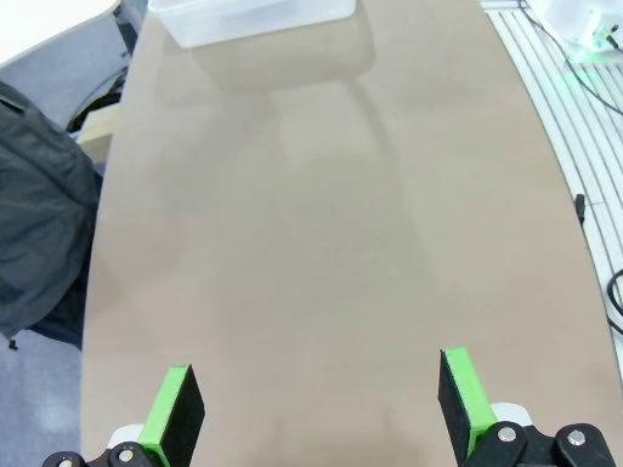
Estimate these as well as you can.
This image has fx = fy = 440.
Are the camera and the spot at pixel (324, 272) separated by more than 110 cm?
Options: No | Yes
No
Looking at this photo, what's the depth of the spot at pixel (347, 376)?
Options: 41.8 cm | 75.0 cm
41.8 cm
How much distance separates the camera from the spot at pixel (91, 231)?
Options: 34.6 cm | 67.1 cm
67.1 cm
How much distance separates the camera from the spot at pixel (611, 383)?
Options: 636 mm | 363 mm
363 mm
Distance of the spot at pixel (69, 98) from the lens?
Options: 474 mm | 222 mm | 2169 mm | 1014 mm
2169 mm
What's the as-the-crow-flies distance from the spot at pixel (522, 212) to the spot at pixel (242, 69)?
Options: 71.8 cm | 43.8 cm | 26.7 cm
43.8 cm
